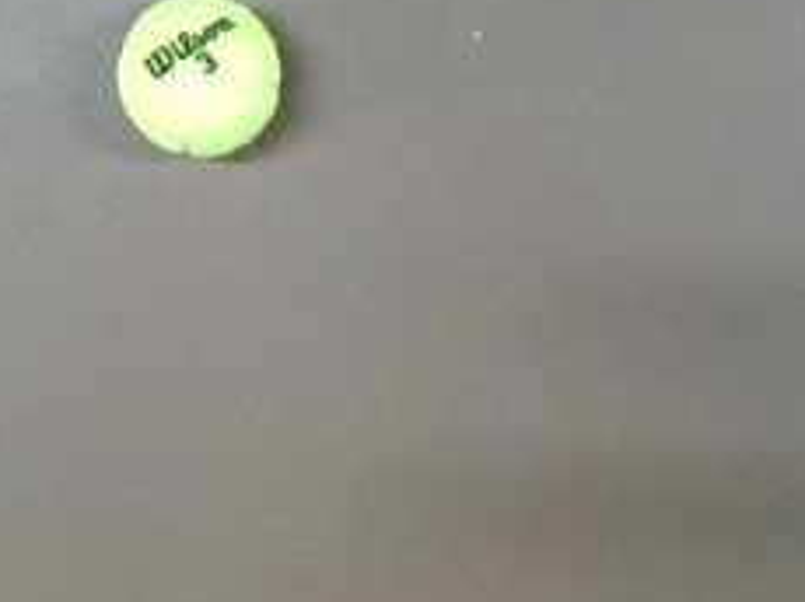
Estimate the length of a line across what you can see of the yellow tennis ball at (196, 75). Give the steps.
True size ≈ 6.8 cm
Endpoints: (117, 75), (281, 75)
Size in the image = 281 - 117 = 164 px
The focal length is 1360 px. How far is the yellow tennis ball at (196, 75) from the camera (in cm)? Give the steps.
Depth = focal length · true size / size in the image = 1360 · 6.8 / 164 = 56.4 cm
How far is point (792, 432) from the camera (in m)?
0.63
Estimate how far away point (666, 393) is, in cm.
63.1
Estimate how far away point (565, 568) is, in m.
0.65
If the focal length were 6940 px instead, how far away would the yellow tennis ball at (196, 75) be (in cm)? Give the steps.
Depth = focal length · true size / size in the image = 6940 · 6.8 / 164 = 287.8 cm
